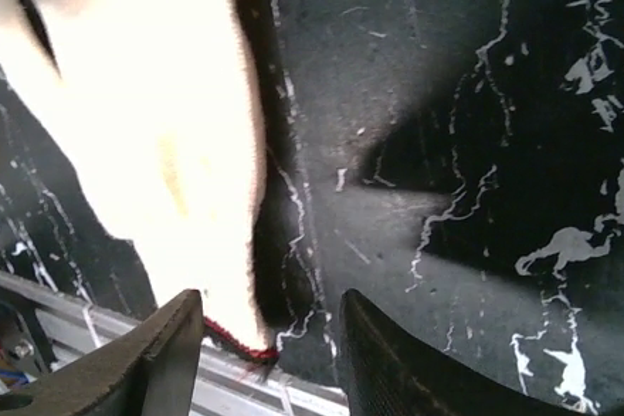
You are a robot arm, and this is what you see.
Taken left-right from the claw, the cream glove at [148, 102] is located forty-one millimetres left.
